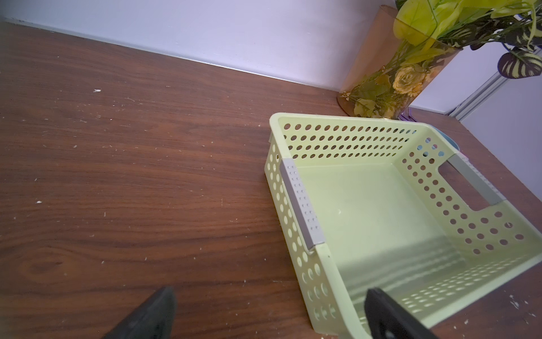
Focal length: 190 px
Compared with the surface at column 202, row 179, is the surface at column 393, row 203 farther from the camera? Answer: Yes
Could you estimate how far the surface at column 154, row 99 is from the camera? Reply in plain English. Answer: It's 30.9 cm away.
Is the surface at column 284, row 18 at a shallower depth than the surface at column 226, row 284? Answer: No
